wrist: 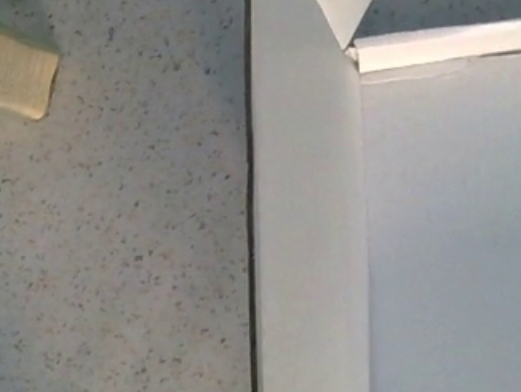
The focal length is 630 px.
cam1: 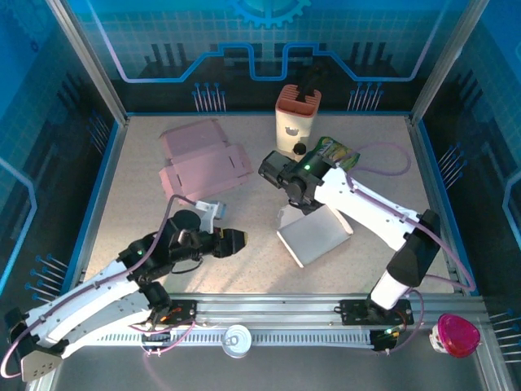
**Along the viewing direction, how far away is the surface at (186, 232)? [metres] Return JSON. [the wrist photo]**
{"answer_m": 0.319}

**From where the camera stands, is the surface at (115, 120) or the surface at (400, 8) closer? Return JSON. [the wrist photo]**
{"answer": "surface at (400, 8)"}

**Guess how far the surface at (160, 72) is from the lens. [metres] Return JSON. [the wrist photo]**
{"answer_m": 0.327}

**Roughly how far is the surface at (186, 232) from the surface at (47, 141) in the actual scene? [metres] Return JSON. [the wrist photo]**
{"answer_m": 0.099}

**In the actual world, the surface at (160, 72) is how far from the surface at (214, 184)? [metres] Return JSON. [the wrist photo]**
{"answer_m": 0.066}

